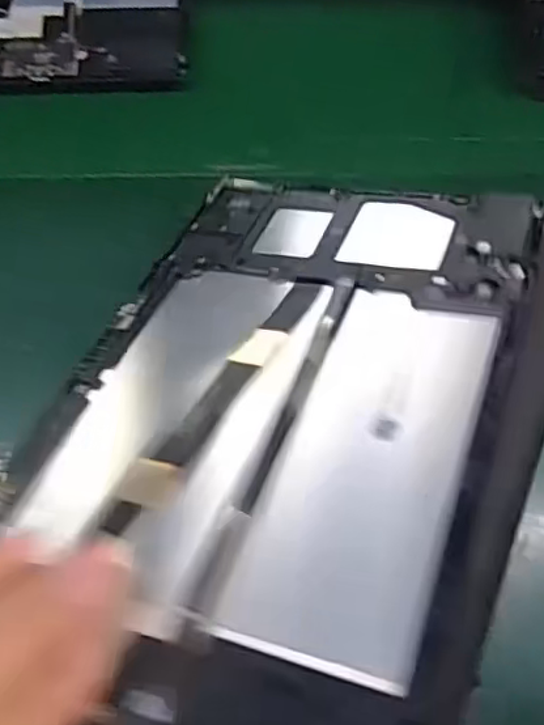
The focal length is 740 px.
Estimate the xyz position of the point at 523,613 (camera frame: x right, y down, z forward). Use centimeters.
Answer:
(10.6, 10.4, 31.9)

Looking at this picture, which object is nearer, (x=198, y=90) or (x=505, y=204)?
(x=505, y=204)

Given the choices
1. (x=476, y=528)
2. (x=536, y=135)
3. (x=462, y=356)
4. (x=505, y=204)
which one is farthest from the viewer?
(x=536, y=135)

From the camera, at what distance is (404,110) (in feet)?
1.29

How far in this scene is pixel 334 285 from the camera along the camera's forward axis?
0.923 ft

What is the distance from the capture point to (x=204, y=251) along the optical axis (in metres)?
0.31

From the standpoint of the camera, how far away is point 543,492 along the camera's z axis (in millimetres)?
332

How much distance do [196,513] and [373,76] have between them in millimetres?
277

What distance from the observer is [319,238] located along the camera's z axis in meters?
0.31

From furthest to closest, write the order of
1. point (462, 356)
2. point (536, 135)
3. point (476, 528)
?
1. point (536, 135)
2. point (462, 356)
3. point (476, 528)

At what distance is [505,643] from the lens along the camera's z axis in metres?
0.32

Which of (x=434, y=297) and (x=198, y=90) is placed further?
(x=198, y=90)

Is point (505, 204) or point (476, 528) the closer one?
point (476, 528)

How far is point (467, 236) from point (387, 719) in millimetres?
178

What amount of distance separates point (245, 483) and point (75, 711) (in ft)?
0.24

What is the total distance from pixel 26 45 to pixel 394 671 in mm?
342

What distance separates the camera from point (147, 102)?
1.280 ft

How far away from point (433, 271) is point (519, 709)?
0.18 meters

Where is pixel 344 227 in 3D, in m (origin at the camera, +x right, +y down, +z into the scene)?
(0.031, -0.058, 0.310)

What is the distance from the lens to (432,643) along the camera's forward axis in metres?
0.19

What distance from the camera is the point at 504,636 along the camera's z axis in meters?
0.32

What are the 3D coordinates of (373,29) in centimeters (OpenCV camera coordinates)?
(5.7, -18.8, 40.4)

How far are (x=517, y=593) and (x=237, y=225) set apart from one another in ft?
0.65
